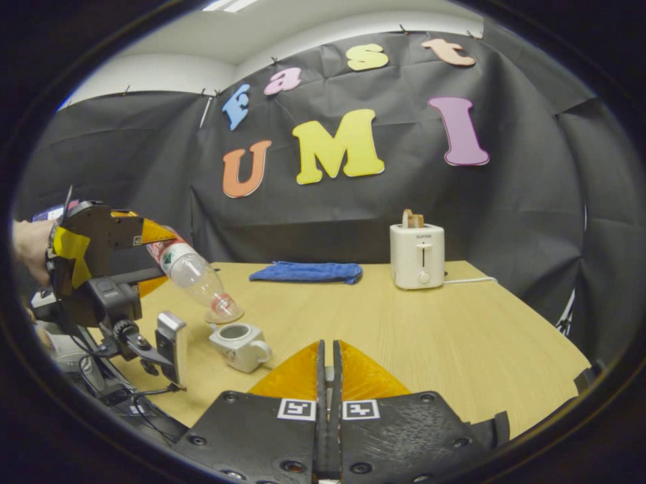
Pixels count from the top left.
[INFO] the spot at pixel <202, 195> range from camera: 106.1 cm
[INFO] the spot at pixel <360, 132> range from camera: 67.3 cm
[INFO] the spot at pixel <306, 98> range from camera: 77.1 cm
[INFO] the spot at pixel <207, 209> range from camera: 105.4 cm
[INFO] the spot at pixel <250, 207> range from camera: 92.8 cm
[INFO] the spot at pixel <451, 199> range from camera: 56.8 cm
